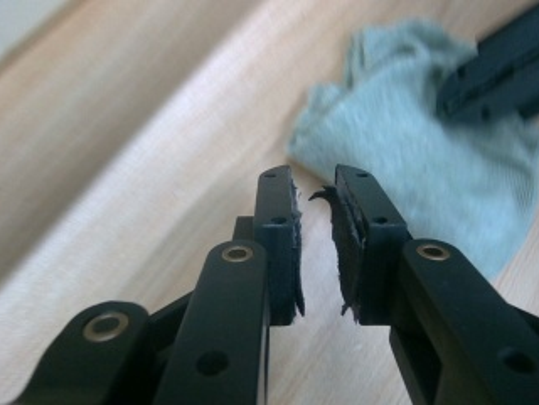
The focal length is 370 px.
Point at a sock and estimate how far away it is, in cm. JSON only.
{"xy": [426, 169], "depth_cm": 10.7}
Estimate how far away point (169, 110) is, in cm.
12.3
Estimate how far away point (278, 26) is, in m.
0.138
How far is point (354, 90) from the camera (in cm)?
10.5
